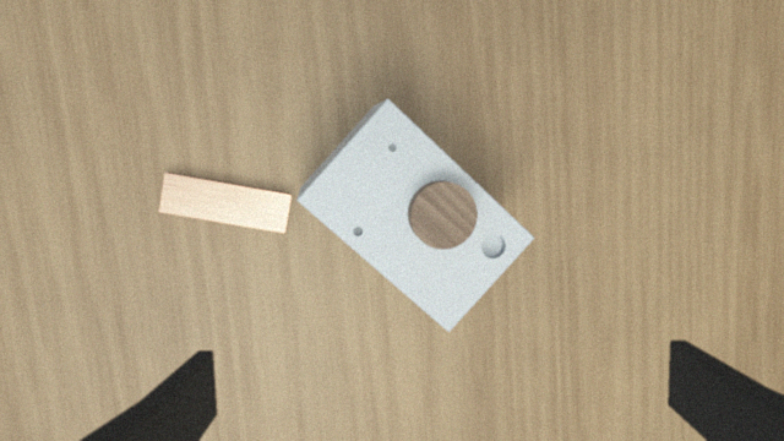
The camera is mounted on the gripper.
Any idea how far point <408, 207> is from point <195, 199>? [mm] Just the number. 135
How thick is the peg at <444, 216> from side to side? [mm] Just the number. 34
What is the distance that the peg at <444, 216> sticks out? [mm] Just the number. 11
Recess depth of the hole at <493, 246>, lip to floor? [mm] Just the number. 6
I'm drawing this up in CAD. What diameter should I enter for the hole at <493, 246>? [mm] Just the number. 13
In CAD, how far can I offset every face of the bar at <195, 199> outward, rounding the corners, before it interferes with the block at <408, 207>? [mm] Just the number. 7
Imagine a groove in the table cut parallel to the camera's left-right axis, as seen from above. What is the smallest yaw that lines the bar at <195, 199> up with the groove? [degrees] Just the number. 11
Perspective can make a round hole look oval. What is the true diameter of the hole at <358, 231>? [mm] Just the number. 5
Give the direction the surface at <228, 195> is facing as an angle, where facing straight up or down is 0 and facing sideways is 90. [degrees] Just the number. 0
